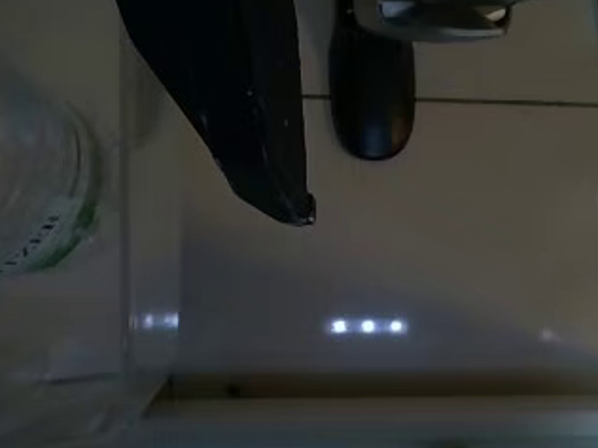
### Tell me how far into the scene the spot at pixel <72, 212> sits, measured from the camera.
(A) 2.141 m (B) 0.236 m (C) 0.493 m (D) 1.027 m
B

### distance camera the spot at pixel <547, 97>
(A) 1.072 m (B) 2.957 m (C) 1.780 m (D) 0.646 m
D

### whats closer to the camera the spot at pixel <233, 59> or the spot at pixel <343, 12>
(A) the spot at pixel <343, 12> (B) the spot at pixel <233, 59>
B

### What depth does the camera see the spot at pixel <349, 65> at?
(A) 0.635 m (B) 0.308 m (C) 0.149 m
A

### Need depth of the spot at pixel <519, 120> from the camera.
(A) 0.648 m (B) 2.816 m (C) 0.311 m (D) 1.351 m
A

### How far away from the viewer does the spot at pixel <167, 40> sit?
(A) 0.078 m (B) 0.037 m
A

